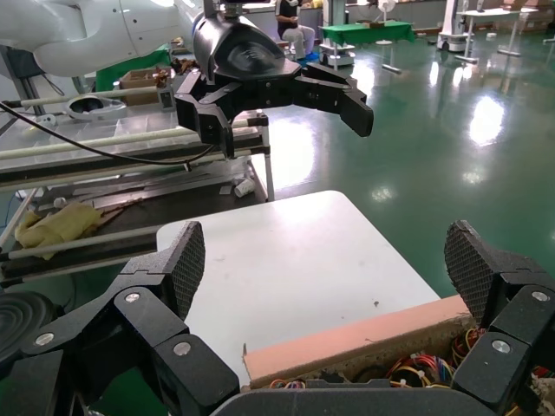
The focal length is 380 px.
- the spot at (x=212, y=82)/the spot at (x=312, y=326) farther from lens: The spot at (x=312, y=326)
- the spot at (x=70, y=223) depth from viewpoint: 5.2 feet
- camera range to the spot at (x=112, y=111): 5.3 feet
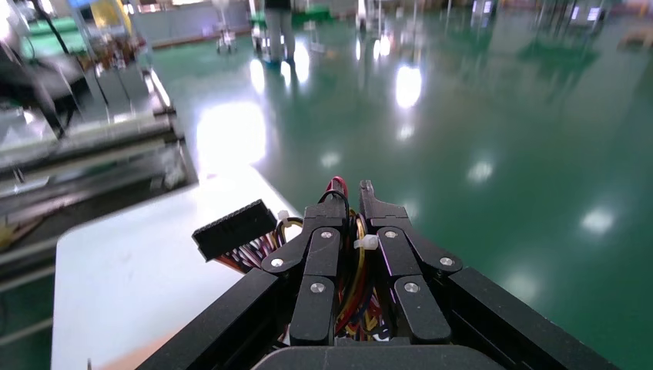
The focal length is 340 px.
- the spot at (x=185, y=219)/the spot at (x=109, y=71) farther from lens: The spot at (x=109, y=71)
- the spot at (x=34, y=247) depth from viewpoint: 4.2 feet
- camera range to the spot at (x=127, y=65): 5.3 feet
